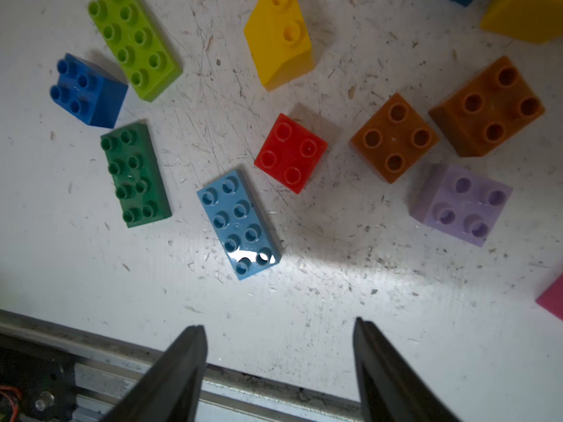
Query: The light blue oblong brick — how long is it? (in centimetres) No need to be exact. Spell it out.
Result: Six centimetres
Query: depth of the light blue oblong brick
(in centimetres) No need to be exact. Spell it out.
Result: Sixteen centimetres
Query: Before I do anything, I need to know how wide the light blue oblong brick is. (in centimetres) No need to be exact. Spell it out.
Result: Three centimetres
Query: Calculate the distance from the light blue oblong brick at (237,224) to the table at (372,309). (in centimetres) No need to be exact. Spell it out.
Result: Ten centimetres
Query: How far away from the viewer does the table sit? (in centimetres) No need to be exact. Spell it out.
Result: Sixteen centimetres
